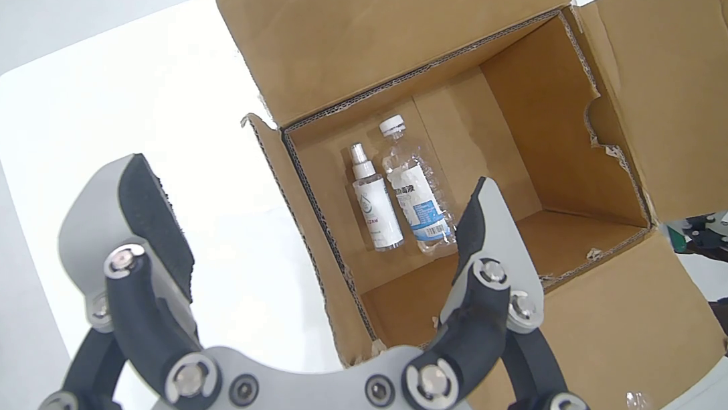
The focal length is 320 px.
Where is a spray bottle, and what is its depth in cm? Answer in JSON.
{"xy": [375, 210], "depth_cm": 40.1}
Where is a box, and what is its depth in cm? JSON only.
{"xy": [435, 29], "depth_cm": 25.9}
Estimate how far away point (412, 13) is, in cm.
24.0
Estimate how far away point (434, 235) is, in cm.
38.9
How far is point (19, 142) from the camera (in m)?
0.425
